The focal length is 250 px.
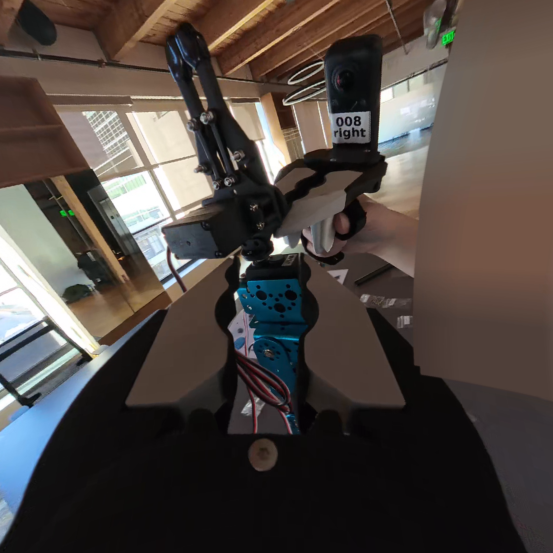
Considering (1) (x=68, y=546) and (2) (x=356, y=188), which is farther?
(2) (x=356, y=188)

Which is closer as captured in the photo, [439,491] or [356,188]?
[439,491]

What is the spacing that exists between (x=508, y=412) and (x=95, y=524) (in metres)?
0.481

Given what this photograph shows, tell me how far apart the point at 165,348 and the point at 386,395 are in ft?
0.212

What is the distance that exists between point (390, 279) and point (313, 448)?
2.391 ft

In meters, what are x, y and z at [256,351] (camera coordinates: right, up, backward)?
(-0.015, -0.054, -0.178)

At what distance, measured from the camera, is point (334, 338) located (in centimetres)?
8.1

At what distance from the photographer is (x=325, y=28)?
4.870m

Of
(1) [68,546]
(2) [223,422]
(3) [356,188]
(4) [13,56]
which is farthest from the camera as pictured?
(4) [13,56]

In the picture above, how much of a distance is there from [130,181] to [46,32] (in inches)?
61.17

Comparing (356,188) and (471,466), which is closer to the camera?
(471,466)

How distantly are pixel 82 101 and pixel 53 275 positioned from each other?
2.115 meters

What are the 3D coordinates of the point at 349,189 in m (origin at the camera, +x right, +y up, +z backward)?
(0.054, 0.064, -0.187)

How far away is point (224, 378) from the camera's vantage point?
0.071 metres

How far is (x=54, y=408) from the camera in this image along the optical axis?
1.361 meters

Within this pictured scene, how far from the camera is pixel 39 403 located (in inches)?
56.86

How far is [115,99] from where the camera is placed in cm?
319.0

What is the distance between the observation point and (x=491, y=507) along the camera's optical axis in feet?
0.153

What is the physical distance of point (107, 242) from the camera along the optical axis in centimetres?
268.5

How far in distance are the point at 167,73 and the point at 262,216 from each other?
16.687 feet

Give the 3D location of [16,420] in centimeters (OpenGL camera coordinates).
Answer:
(-148.6, -82.0, -138.0)

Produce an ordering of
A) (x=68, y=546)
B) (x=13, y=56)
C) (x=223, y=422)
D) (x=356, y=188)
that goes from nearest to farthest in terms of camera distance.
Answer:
1. (x=68, y=546)
2. (x=356, y=188)
3. (x=223, y=422)
4. (x=13, y=56)

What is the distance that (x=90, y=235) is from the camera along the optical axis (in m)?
2.561
